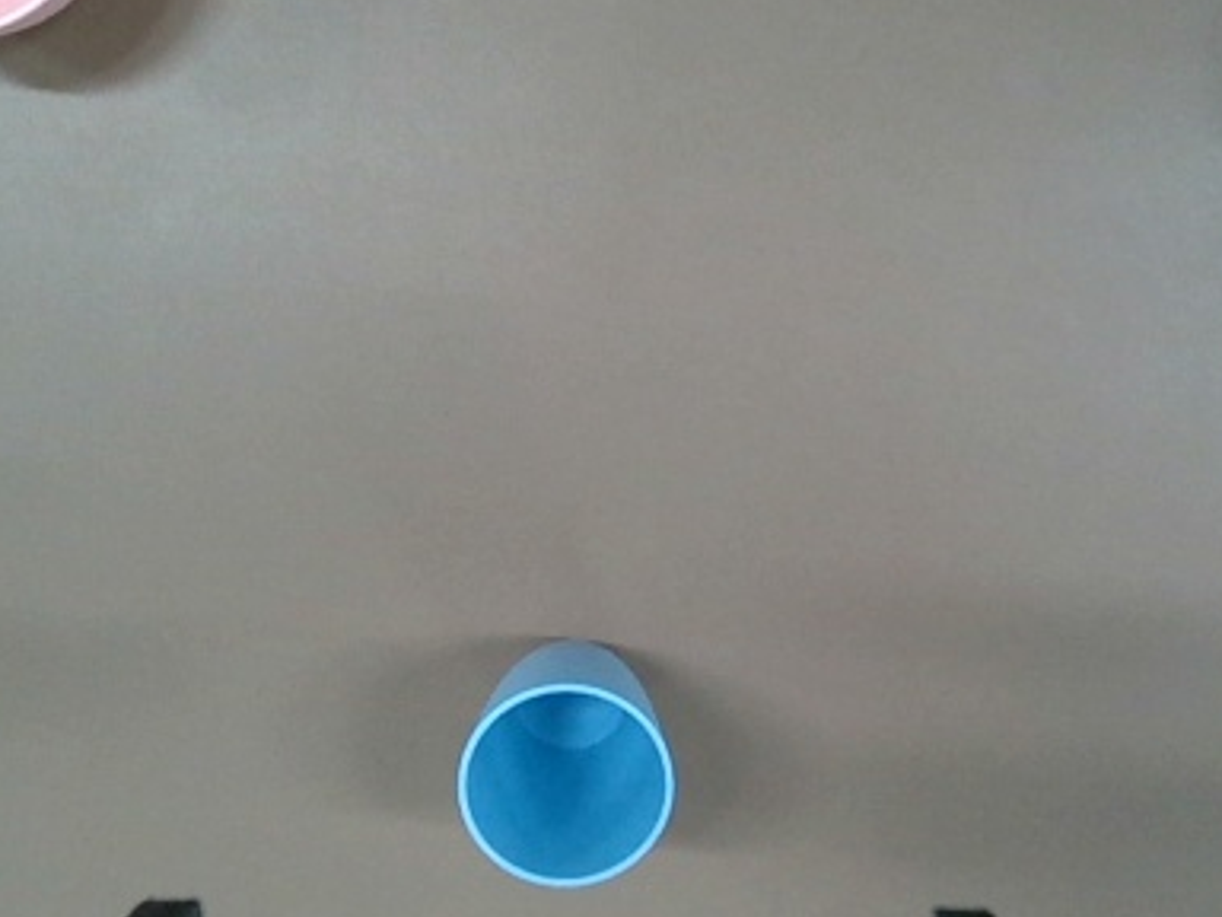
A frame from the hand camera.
### Does the medium blue cup seen at (568, 778) have a width larger than 2.2 in?
Yes

